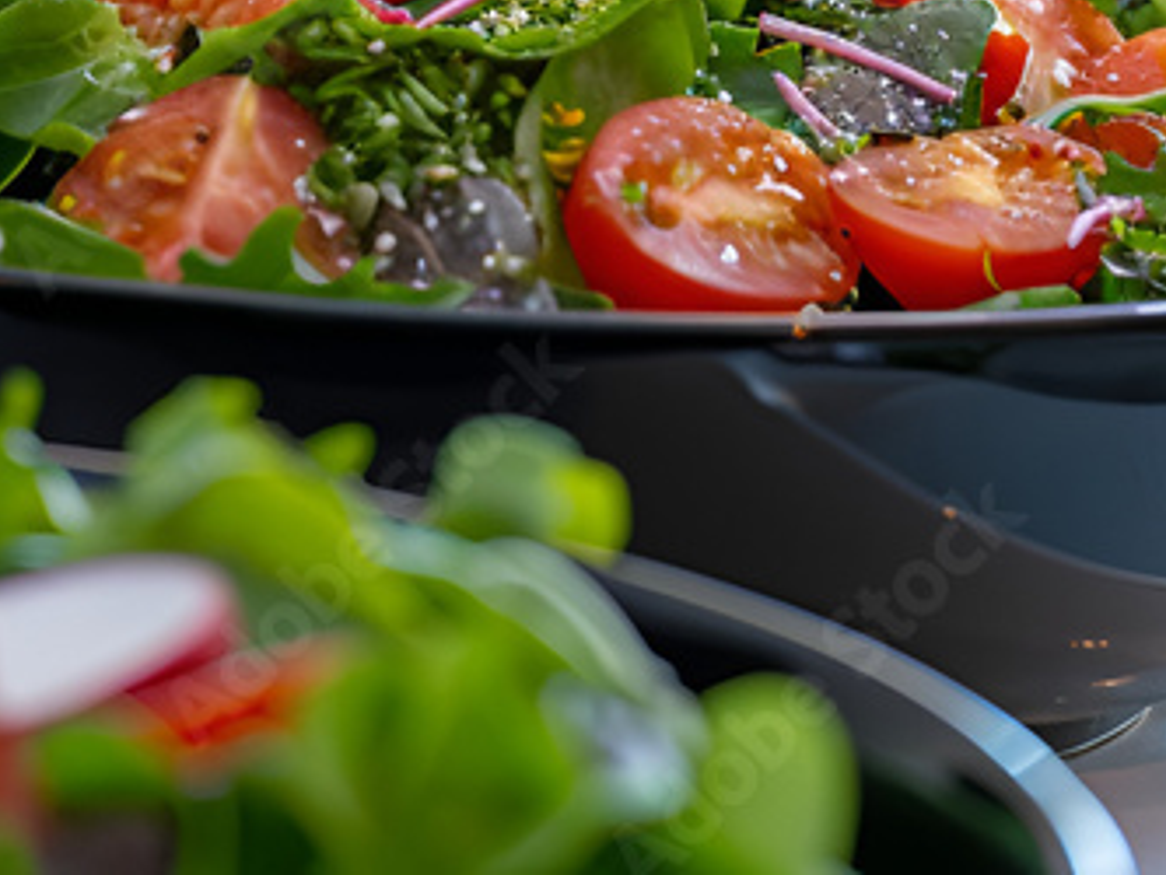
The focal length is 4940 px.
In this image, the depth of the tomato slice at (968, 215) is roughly 643 millimetres.
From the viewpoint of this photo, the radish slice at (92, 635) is 466 millimetres away.
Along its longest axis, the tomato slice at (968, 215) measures 33 millimetres.
